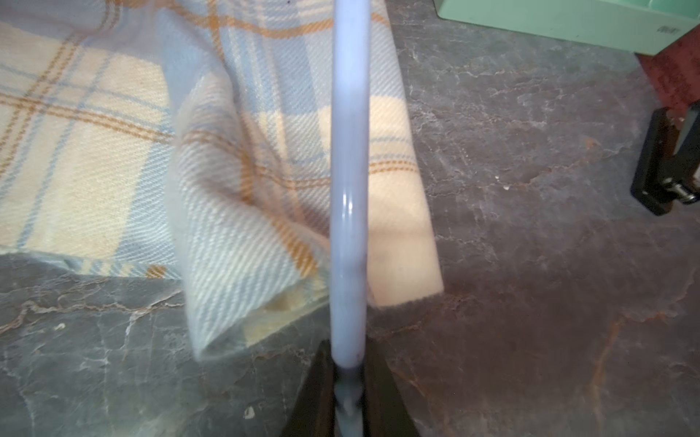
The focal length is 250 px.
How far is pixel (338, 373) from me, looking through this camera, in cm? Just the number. 8
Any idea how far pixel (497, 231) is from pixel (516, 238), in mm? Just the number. 17
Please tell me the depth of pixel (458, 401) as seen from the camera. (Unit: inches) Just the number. 6
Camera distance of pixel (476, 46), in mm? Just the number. 262
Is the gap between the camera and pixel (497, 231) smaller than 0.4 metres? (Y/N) Y
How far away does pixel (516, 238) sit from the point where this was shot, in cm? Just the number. 19
